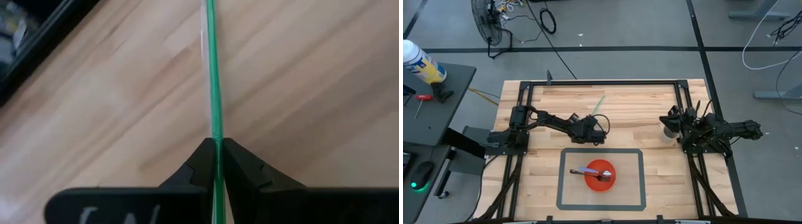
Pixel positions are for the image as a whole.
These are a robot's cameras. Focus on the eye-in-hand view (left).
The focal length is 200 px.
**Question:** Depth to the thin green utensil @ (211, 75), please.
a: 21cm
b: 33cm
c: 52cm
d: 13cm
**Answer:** d

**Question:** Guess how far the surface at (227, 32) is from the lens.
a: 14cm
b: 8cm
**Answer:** a

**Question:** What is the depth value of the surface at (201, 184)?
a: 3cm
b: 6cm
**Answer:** b

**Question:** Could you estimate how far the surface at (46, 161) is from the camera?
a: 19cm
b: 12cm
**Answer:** a

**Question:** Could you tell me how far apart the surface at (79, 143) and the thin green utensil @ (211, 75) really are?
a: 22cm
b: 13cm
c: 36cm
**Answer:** b

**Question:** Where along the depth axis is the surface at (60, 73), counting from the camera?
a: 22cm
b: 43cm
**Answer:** a

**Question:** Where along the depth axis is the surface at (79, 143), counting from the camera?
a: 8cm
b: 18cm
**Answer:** b

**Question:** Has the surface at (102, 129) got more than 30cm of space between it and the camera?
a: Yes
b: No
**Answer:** b

